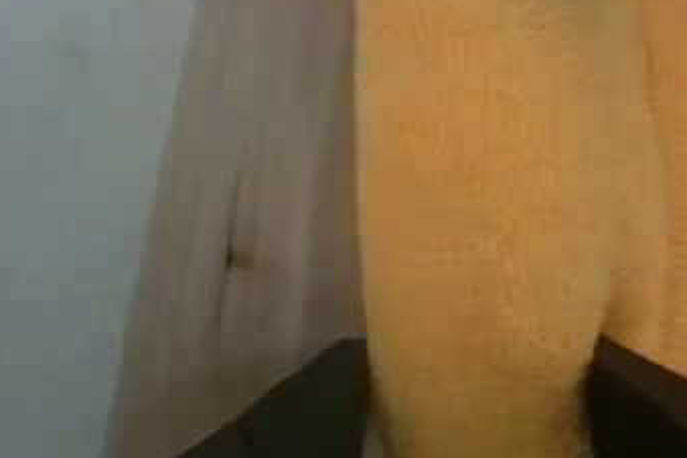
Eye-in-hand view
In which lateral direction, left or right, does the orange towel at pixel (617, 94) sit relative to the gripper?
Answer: right
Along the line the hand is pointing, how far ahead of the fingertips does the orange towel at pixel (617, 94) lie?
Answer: roughly 1.1 cm
